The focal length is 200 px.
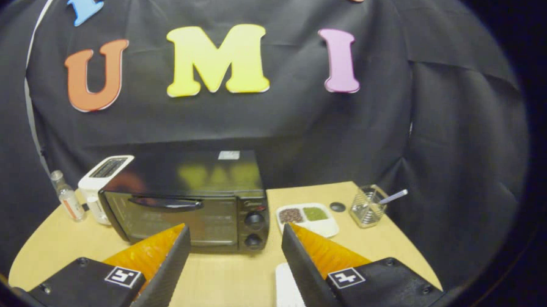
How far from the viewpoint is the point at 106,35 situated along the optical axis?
417 millimetres

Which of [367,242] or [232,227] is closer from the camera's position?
[232,227]

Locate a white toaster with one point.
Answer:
(102, 181)

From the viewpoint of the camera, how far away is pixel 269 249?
41.5cm

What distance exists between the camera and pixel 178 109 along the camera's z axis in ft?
1.984

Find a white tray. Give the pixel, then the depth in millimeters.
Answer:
(288, 295), 280 millimeters

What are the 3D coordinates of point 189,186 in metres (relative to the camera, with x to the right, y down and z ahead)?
(-0.148, 0.068, 0.330)

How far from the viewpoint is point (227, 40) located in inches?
22.87

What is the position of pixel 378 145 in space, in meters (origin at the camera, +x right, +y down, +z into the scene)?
(0.495, -0.043, 0.850)

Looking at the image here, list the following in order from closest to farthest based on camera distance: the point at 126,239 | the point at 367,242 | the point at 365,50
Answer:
the point at 126,239 → the point at 367,242 → the point at 365,50

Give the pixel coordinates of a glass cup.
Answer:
[367, 207]

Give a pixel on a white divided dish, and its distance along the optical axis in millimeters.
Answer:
(329, 226), 484 millimeters

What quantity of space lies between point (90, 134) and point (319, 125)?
0.897m

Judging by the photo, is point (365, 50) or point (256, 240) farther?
point (365, 50)

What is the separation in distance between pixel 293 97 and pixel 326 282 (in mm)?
682

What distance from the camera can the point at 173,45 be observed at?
533 millimetres

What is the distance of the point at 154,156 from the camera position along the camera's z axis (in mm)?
450

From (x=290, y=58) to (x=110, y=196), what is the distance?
0.721 meters

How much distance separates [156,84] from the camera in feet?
1.830

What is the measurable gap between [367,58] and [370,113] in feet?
0.914

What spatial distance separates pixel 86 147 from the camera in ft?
1.726
